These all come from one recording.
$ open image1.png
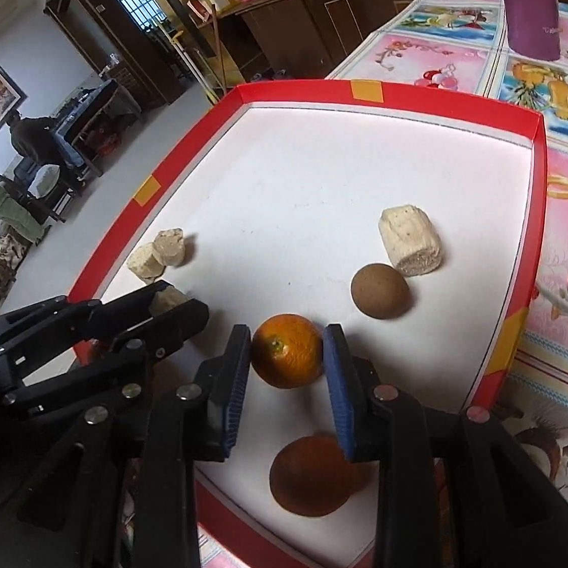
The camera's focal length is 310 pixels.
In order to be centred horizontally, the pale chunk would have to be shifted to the left.
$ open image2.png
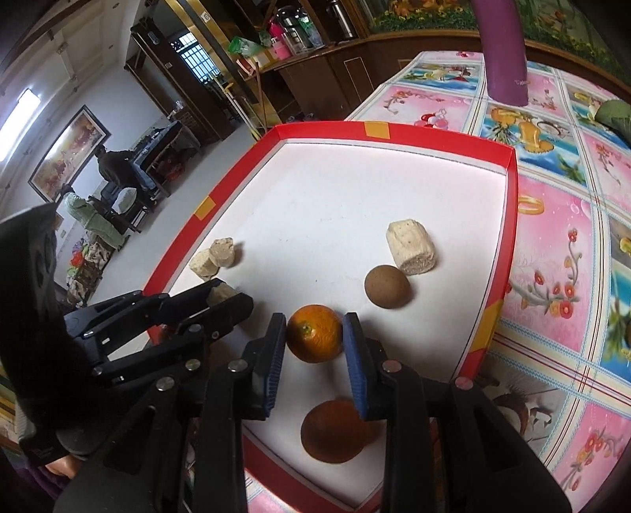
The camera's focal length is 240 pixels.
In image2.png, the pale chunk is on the right.
